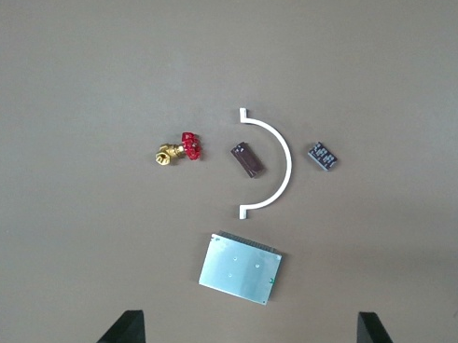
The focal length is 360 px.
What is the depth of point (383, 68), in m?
0.629
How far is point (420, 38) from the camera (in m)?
0.620
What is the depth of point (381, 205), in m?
0.656
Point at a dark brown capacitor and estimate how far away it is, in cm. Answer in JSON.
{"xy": [246, 162], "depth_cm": 64.0}
